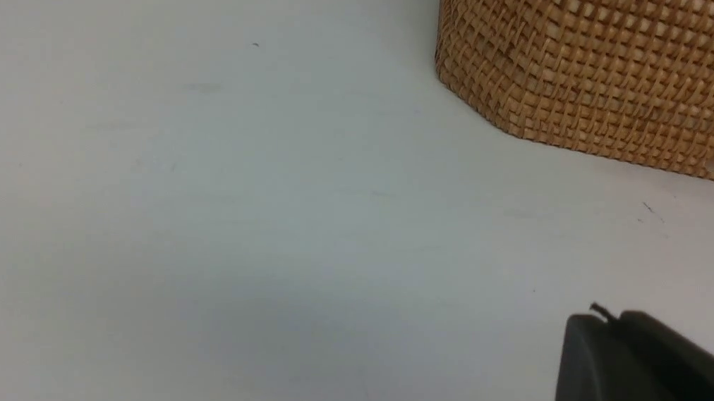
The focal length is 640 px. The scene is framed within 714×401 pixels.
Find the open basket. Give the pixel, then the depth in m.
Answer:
[624, 56], 0.299 m

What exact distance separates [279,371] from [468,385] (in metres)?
0.069

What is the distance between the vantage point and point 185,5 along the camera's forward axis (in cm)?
36.3

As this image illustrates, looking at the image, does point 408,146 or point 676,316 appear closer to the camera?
point 676,316

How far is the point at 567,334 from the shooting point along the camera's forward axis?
0.364 feet

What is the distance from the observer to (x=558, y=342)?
0.832ft

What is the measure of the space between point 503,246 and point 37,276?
18.8 cm

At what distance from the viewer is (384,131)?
0.323 metres

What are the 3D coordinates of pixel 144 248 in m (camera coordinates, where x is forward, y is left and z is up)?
(0.245, 0.081, -0.018)

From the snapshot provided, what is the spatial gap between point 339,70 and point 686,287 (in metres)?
0.204

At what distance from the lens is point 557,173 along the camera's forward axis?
0.329 m

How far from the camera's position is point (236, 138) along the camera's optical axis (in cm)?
29.8

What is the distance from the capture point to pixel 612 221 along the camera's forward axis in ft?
1.021

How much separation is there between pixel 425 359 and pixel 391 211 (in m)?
0.073

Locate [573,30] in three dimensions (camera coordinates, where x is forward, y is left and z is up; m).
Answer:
(0.295, -0.100, 0.079)

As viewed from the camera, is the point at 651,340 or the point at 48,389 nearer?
the point at 651,340

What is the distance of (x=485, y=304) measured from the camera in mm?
259

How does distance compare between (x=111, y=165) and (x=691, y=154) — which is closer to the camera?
(x=111, y=165)
